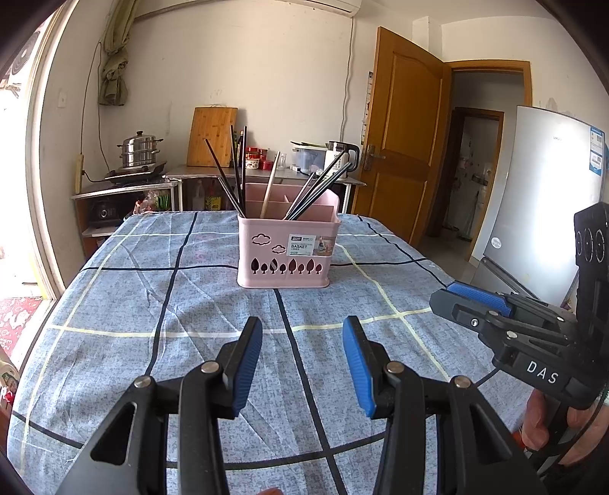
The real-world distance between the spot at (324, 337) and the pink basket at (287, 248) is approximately 13.3 cm.
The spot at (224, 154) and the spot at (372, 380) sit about 162.3 cm from each other.
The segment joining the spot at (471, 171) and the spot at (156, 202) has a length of 407.8 cm.
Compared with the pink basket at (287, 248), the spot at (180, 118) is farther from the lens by 91.1 cm.
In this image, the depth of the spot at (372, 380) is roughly 7.2 cm.
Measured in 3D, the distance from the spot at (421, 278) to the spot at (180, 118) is 169.5 cm.
